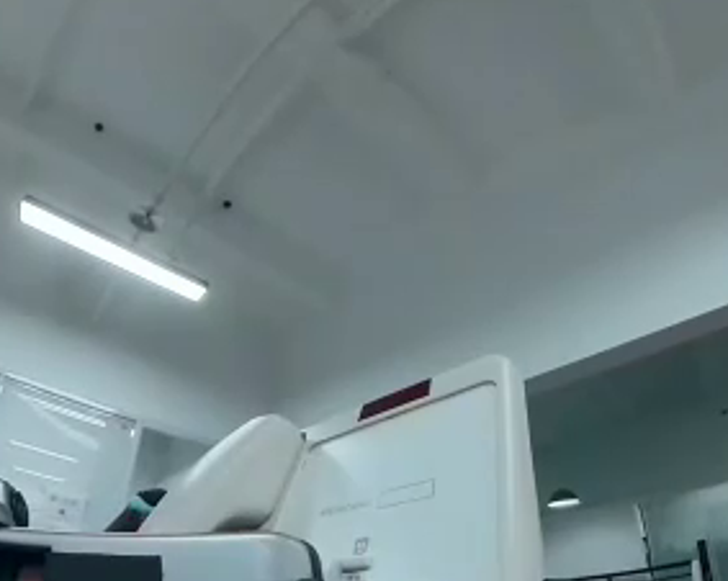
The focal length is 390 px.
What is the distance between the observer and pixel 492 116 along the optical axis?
2.475 metres

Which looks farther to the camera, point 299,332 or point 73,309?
point 299,332

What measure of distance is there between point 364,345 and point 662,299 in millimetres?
2135

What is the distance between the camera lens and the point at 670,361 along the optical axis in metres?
3.939

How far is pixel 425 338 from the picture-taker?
8.518 ft

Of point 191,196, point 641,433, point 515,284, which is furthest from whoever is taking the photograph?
point 641,433

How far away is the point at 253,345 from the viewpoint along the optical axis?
3.994 meters

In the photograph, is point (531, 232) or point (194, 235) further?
point (194, 235)

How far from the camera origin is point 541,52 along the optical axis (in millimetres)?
2118

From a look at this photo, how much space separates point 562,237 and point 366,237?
1611 mm

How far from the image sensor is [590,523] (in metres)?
5.126

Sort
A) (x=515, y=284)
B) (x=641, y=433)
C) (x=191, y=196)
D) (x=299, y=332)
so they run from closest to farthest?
1. (x=515, y=284)
2. (x=191, y=196)
3. (x=299, y=332)
4. (x=641, y=433)

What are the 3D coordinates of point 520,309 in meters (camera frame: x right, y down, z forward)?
(0.890, 0.086, 2.114)

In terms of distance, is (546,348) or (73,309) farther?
(73,309)

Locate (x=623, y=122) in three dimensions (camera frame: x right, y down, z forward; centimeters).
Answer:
(161.3, -119.1, 220.0)

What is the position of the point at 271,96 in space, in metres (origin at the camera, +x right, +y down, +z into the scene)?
(-0.600, -1.242, 2.490)

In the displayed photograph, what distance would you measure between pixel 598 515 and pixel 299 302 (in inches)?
237.53

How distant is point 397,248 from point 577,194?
59.33 inches

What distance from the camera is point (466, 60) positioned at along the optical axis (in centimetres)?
224.2

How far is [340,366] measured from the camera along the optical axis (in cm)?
318.3

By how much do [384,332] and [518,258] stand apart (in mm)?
1148

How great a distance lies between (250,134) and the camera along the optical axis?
2.612 m

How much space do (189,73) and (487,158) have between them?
6.612 feet
